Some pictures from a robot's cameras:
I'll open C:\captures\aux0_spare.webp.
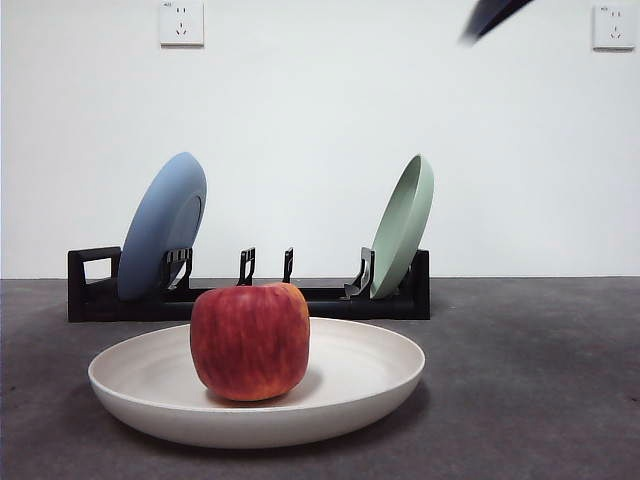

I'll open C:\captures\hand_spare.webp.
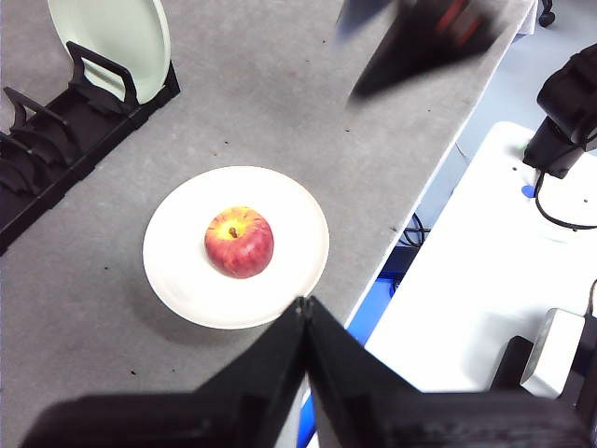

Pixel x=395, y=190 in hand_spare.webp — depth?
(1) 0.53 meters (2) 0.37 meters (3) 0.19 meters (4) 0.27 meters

1

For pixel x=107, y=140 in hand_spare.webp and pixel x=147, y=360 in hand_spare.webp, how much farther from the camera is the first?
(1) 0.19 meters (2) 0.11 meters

2

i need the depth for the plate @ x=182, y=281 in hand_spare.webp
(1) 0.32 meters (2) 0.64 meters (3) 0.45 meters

3

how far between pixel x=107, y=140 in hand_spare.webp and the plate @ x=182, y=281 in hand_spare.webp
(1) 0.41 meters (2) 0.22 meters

2

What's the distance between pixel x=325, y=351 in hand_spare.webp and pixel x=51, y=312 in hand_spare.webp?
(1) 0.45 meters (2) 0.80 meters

1

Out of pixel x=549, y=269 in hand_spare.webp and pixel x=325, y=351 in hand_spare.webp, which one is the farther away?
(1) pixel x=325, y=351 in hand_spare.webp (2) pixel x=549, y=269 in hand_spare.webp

2

